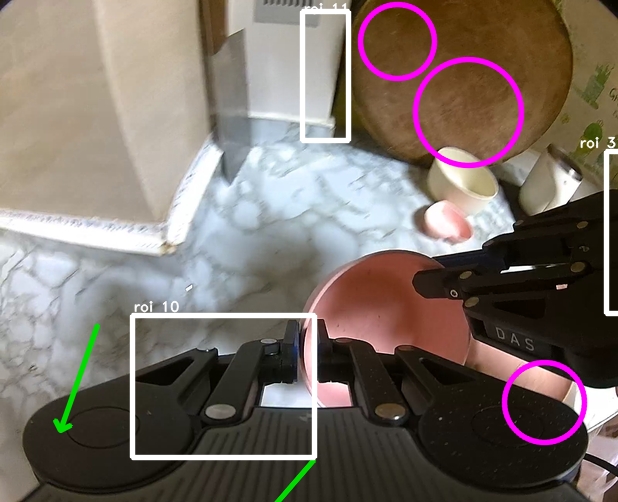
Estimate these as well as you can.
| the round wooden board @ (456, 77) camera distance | 0.30 m |
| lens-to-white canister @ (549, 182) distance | 0.35 m |
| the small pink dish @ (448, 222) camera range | 0.39 m |
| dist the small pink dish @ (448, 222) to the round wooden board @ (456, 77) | 0.21 m |
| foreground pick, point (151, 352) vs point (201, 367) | Point (201, 367) |
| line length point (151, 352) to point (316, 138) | 0.37 m |
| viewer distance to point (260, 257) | 0.32 m |
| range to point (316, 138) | 0.42 m |
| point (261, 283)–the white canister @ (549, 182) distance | 0.49 m |
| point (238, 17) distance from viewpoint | 0.26 m |
